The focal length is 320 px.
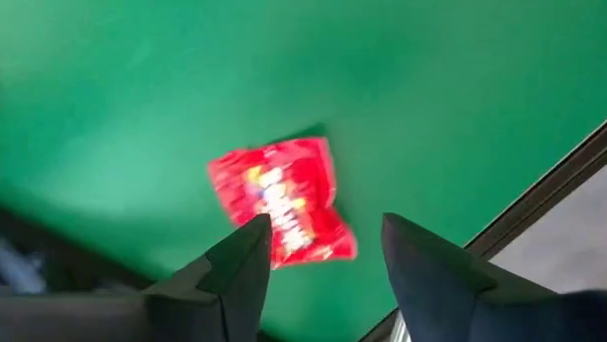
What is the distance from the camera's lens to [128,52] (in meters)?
0.17

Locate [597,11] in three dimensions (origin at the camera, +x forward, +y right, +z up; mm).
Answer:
(157, 142, 77)

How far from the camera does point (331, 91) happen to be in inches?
7.01

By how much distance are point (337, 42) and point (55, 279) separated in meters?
0.23

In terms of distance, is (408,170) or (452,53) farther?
(408,170)

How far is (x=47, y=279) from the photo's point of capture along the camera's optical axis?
0.658 feet

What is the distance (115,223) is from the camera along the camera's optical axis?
0.22m

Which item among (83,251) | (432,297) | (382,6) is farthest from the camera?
(83,251)

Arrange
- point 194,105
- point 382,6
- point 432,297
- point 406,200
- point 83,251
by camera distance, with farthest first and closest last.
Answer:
point 83,251 > point 406,200 > point 194,105 > point 382,6 > point 432,297

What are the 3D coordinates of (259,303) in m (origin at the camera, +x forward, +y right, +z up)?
(0.087, -0.012, -0.036)

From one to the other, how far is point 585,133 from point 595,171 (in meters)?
0.03

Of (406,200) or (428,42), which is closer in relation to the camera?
(428,42)

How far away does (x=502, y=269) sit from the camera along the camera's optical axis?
0.07 m

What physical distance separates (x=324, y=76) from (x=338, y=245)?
4.05 inches

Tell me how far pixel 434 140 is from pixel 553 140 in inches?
2.70

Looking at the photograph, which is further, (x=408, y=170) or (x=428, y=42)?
(x=408, y=170)

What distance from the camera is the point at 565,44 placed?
164 mm

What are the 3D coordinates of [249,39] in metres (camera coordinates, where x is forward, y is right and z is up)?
(0.168, -0.028, 0.068)

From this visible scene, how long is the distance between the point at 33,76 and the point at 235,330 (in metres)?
0.20

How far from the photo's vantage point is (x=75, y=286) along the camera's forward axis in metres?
0.21

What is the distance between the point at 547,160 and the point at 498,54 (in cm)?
7.4

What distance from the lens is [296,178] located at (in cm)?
18.3

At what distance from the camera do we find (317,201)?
189 millimetres
